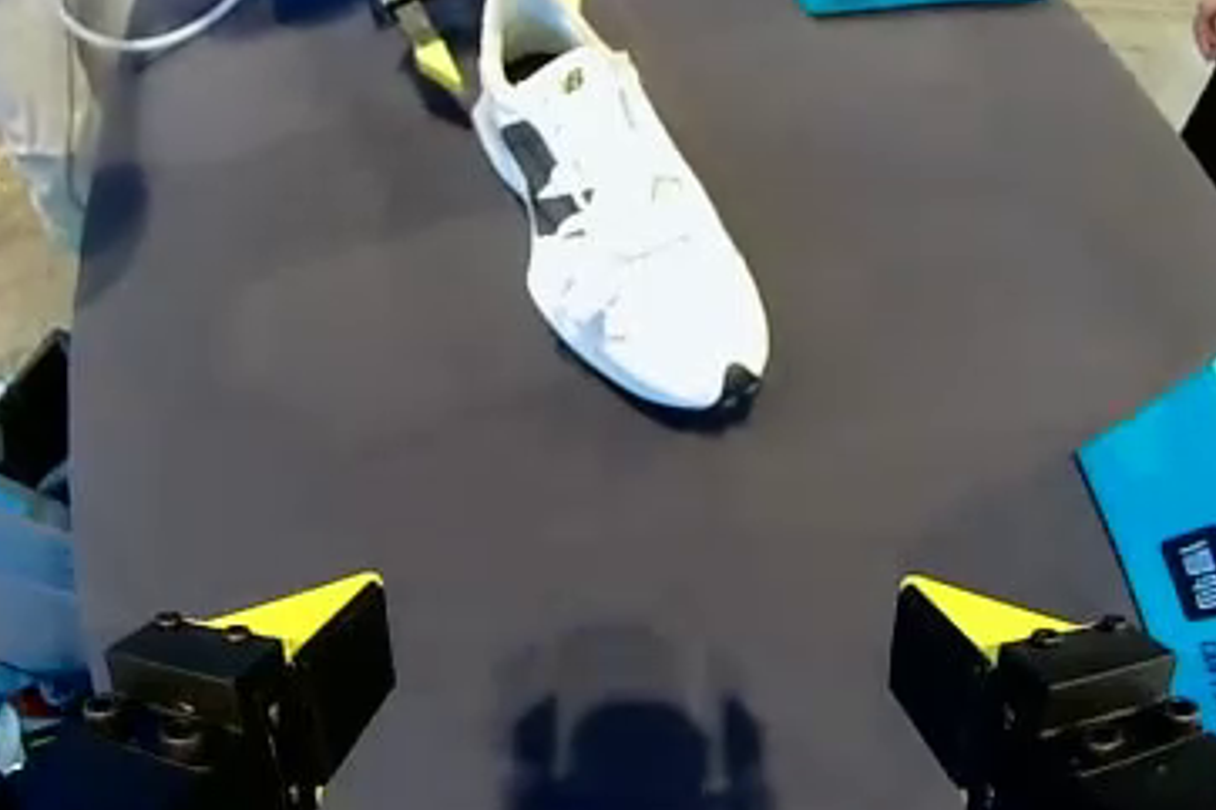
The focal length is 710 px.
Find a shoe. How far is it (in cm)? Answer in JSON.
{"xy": [639, 277], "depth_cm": 36.0}
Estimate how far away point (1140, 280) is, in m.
0.455
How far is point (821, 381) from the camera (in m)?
0.412
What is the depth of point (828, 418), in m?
0.402
